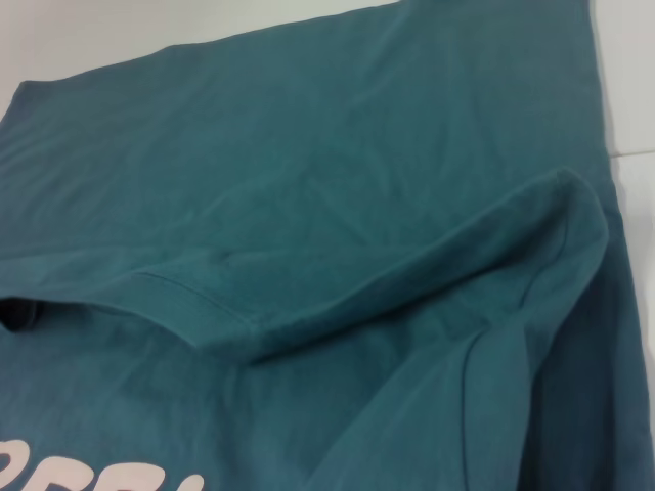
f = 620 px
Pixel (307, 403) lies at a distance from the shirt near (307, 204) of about 136mm.
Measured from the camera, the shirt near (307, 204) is 376mm away.
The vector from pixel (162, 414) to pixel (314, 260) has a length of 110mm.
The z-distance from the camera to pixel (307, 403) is 282mm.
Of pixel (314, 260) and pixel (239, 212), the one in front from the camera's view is pixel (314, 260).
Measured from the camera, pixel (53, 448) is 315mm away.
